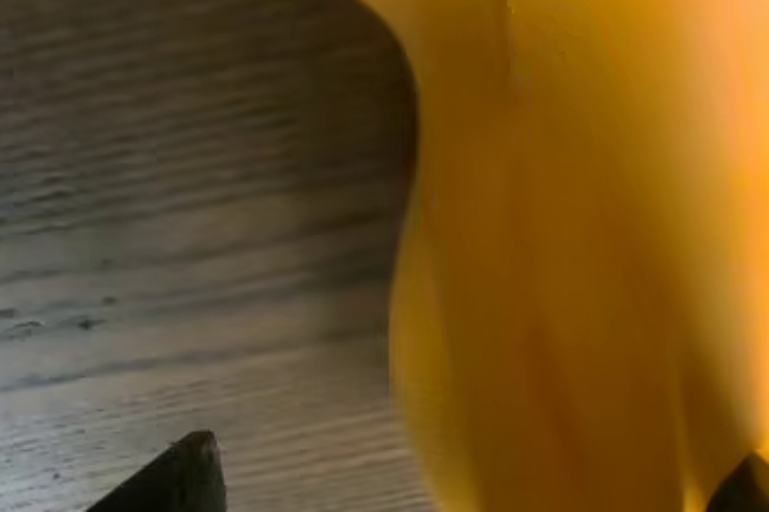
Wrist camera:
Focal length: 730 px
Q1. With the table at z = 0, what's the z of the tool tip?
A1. roughly 3.7 cm

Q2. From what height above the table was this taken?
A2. roughly 11.4 cm

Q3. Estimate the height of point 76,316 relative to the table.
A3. roughly 0.0 cm

